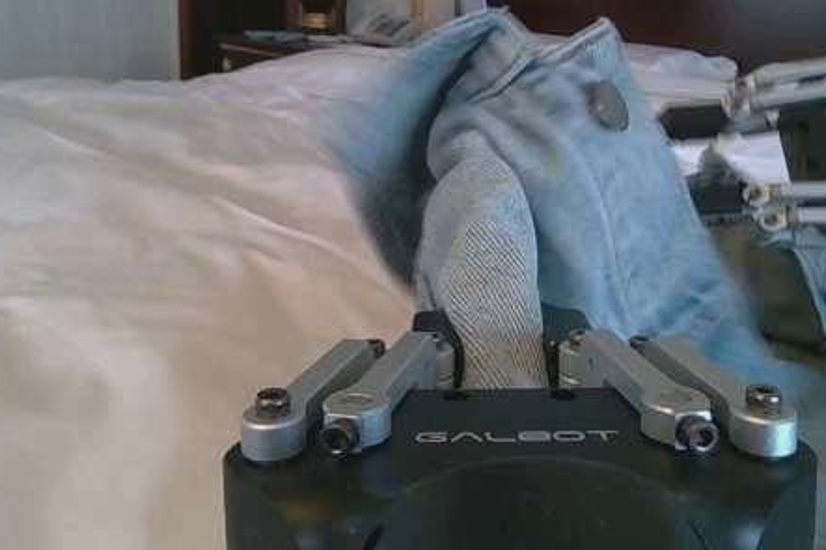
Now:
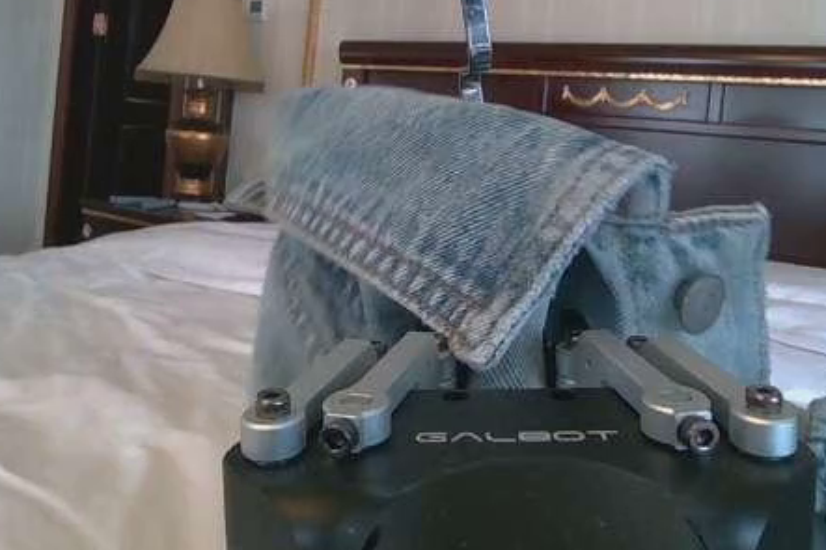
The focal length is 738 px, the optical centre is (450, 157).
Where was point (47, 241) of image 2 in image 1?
[184, 74]
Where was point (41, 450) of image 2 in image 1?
[292, 214]
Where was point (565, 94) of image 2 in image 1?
out of view
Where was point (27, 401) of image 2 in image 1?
[261, 182]
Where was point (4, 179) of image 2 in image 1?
[140, 21]
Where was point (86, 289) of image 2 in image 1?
[261, 105]
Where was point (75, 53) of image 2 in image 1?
out of view
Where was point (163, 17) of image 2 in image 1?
out of view
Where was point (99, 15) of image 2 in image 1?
out of view
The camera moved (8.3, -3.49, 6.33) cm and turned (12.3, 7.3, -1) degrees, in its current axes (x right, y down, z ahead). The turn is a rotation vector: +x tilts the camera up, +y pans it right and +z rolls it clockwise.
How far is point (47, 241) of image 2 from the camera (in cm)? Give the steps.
In image 1: (184, 74)
Lens distortion: small
Without the rotation = (184, 74) rotated by (-12.3, -7.3, 1) degrees = (73, 227)
Disparity in x = 73 - 47 = 26 px
Pixels from centre = 73 - 450 = -377 px
Depth = (focal length * move right - pixels from centre * move ahead) / disparity = (738 * 8.3 - (-377) * 6.33) / 26 = (6125.4 - (-2386.41)) / 26 = 8511.81 / 26 = 327.4 cm
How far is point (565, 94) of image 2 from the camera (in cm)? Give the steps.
In image 1: out of view, so can't triangulate
Depth ~ 205.3 cm
